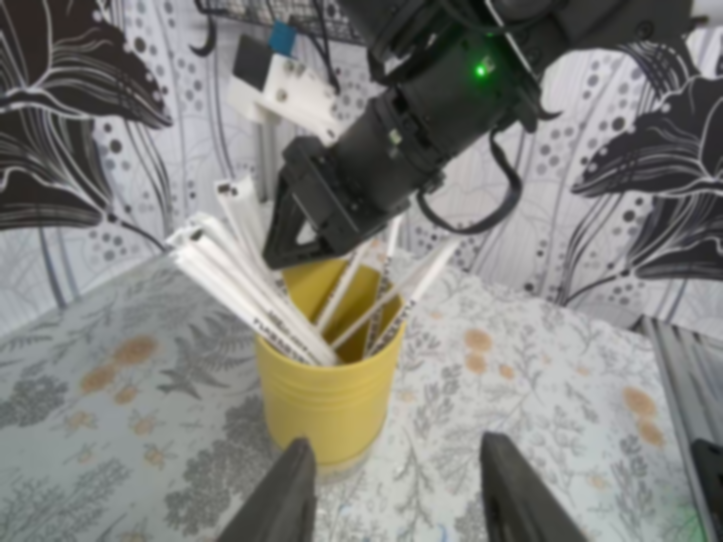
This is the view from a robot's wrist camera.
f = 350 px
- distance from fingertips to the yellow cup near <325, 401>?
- Around 0.154 meters.
